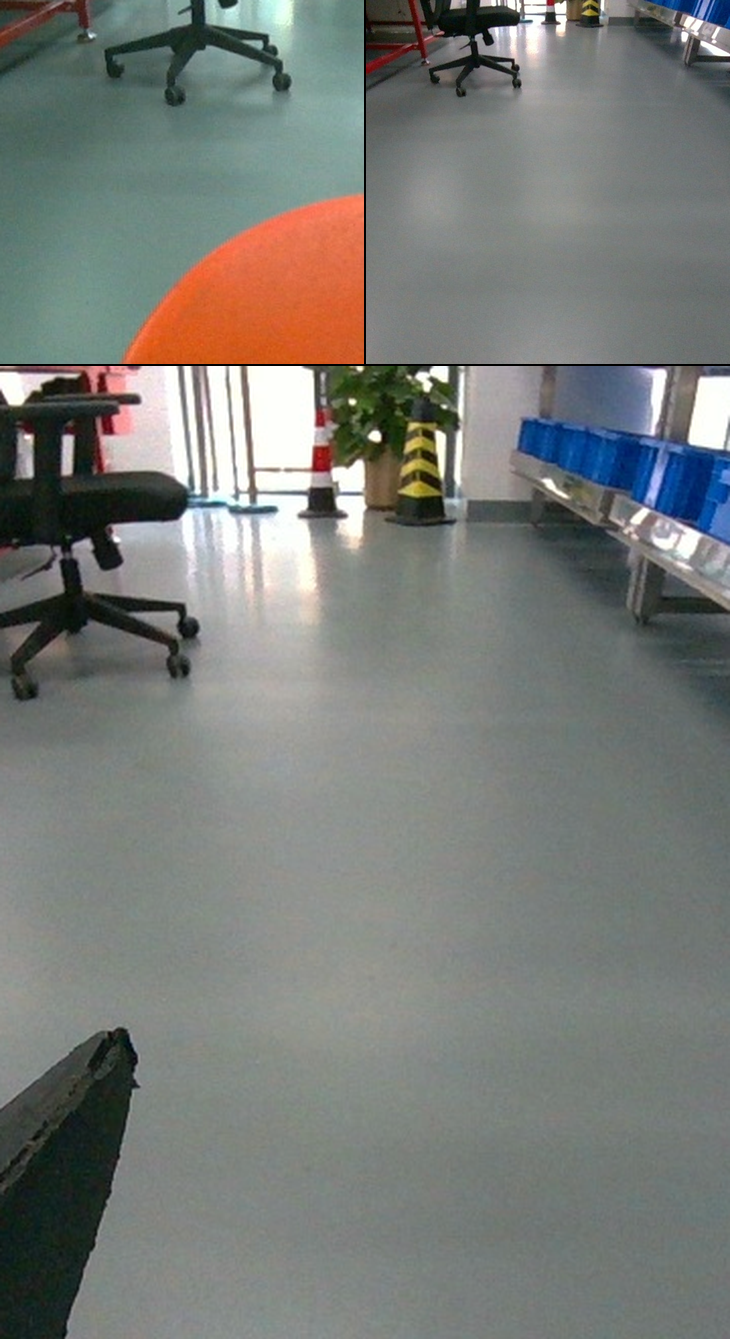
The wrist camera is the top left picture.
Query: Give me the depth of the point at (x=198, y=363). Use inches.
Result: 3.3 inches
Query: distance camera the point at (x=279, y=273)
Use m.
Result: 0.094 meters
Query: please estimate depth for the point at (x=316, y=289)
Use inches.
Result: 3.5 inches
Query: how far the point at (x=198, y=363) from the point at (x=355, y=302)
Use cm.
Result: 2.4 centimeters
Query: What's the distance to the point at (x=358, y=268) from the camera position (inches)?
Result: 3.6 inches
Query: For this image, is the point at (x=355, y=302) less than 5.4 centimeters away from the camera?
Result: no
